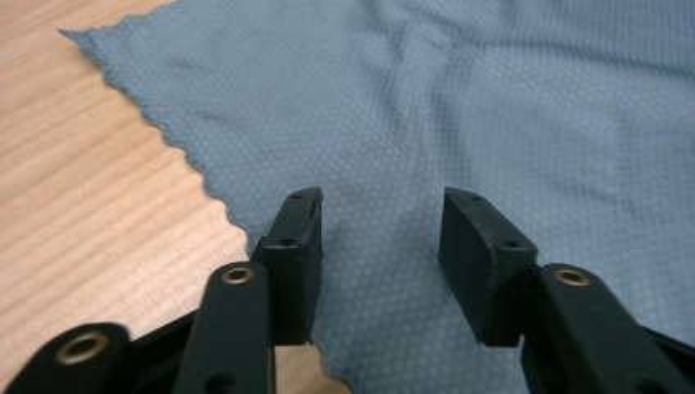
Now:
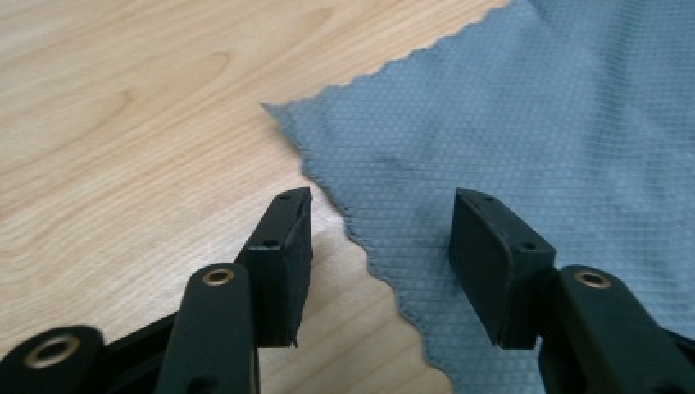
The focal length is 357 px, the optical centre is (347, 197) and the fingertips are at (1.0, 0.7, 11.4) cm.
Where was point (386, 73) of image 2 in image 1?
[183, 1]
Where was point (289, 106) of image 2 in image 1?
[89, 32]
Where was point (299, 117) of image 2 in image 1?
[100, 40]
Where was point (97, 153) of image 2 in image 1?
out of view
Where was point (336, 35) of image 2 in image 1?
out of view
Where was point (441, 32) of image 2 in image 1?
out of view
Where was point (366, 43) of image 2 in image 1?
out of view
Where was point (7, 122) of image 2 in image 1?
out of view
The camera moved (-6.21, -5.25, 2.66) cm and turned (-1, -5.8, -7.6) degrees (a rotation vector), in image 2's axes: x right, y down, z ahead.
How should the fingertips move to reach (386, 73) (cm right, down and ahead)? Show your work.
Same point in image 1: (183, 1)
Lens distortion: small
Corrected for the turn = (183, 1) rotated by (1, 5.8, 7.6) degrees = (250, -17)
Parallax in x = 250 − 386 = -136 px
Pixels from centre = 250 − 347 = -97 px
Depth = (focal length × move right − pixels from centre × move ahead) / parallax = (357 × (-6.21) − (-97) × 2.66) / (-136) = (-2216.97 − (-258.02)) / (-136) = -1958.95 / (-136) = 14.4 cm
Right of the camera = (x − centre x) × depth / focal length = (386 − 347) × 14.4 / 357 = 1.6 cm
Down from the camera = (y − centre y) × depth / focal length = (73 − 197) × 14.4 / 357 = -5.0 cm
Offset = (right, down, depth) − fingertips = (1.6, -5.0, 14.4) − (1.0, 0.7, 11.4) = (0.6, -5.7, 3.0) cm
Between the fingers? no
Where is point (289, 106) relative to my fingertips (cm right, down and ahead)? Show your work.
Same point in image 1: (89, 32)
Lens distortion: small
Corrected for the turn = (89, 32) rotated by (1, 5.8, 7.6) degrees = (161, 6)
Parallax in x = 161 − 289 = -128 px
Pixels from centre = 161 − 347 = -186 px
Depth = (focal length × move right − pixels from centre × move ahead) / parallax = (357 × (-6.21) − (-186) × 2.66) / (-128) = (-2216.97 − (-494.76)) / (-128) = -1722.21 / (-128) = 13.5 cm
Right of the camera = (x − centre x) × depth / focal length = (289 − 347) × 13.5 / 357 = -2.2 cm
Down from the camera = (y − centre y) × depth / focal length = (106 − 197) × 13.5 / 357 = -3.4 cm
Offset = (right, down, depth) − fingertips = (-2.2, -3.4, 13.5) − (1.0, 0.7, 11.4) = (-3.2, -4.1, 2.1) cm
Between the fingers? no
